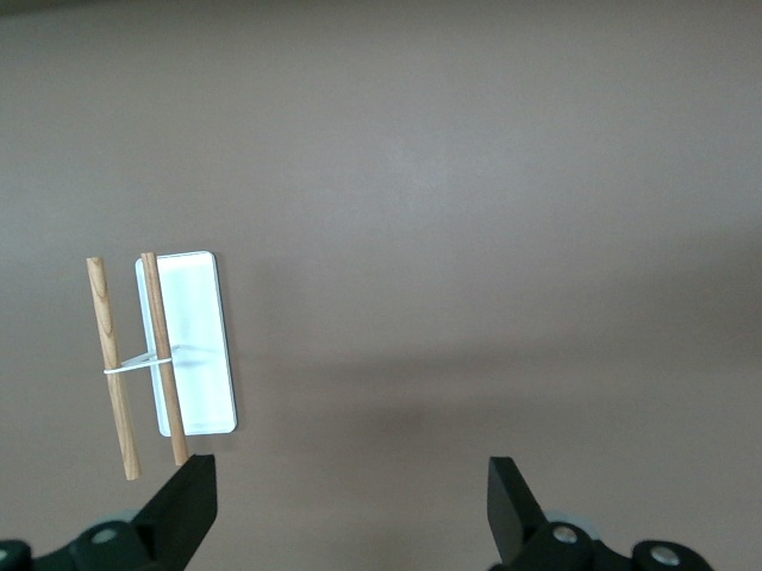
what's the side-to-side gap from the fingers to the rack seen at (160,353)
My estimate is 23.1 cm to the left.
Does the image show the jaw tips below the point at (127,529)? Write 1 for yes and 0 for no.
0.
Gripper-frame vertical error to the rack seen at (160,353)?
The gripper should go 3.4 cm down.
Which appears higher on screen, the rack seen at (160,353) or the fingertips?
The rack seen at (160,353) is higher in the picture.
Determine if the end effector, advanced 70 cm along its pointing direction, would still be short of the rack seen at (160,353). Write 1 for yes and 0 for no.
0
